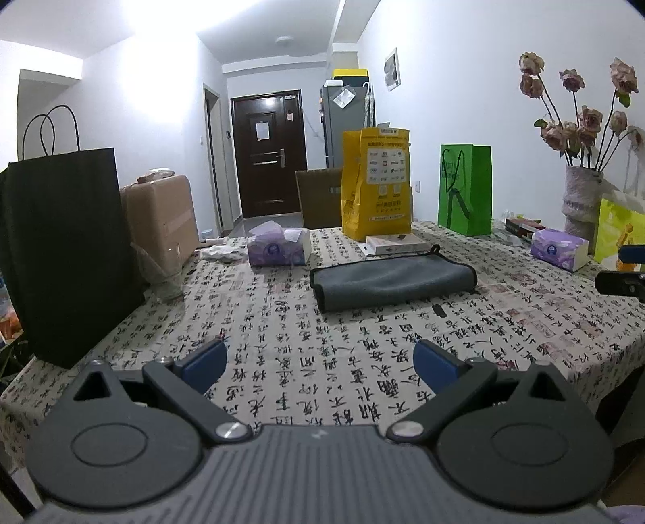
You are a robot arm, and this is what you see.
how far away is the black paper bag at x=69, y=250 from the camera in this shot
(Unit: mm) Its depth is about 353 millimetres.
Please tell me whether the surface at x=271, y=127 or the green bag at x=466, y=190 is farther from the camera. the surface at x=271, y=127
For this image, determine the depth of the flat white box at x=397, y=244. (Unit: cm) 71.0 centimetres or so.
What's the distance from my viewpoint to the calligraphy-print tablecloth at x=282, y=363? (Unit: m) I'd say 0.367 metres.
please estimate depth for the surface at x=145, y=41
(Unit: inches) Estimated at 84.0 inches.
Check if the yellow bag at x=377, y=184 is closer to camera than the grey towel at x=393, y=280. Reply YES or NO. NO
